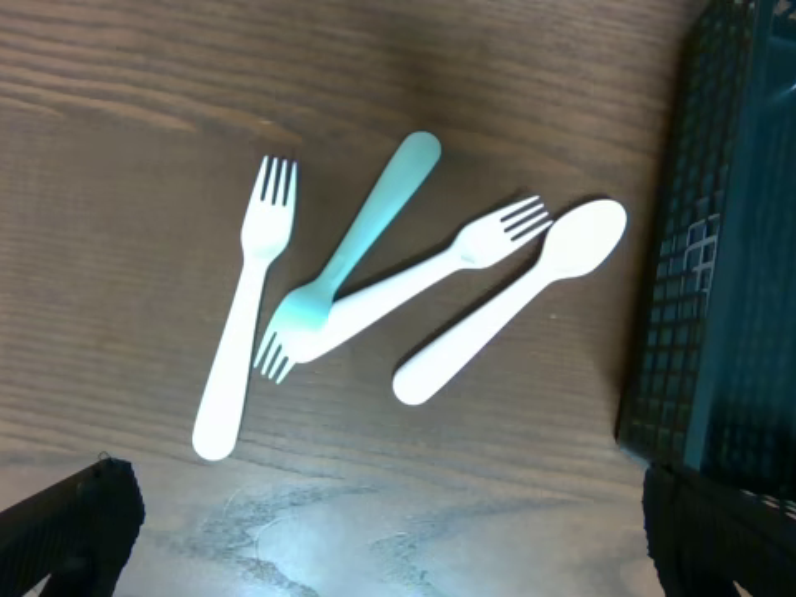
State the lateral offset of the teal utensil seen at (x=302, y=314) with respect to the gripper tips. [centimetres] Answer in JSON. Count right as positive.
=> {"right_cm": -4.3}
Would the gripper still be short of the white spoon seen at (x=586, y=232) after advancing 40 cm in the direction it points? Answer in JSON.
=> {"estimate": false}
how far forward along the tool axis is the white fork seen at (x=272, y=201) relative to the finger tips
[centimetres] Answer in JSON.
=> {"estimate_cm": 21.8}
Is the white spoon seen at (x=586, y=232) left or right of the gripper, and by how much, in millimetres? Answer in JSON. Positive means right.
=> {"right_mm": 113}
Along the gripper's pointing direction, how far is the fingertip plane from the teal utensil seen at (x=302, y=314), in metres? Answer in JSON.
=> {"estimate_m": 0.181}
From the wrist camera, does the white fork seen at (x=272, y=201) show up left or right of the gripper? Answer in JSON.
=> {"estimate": "left"}
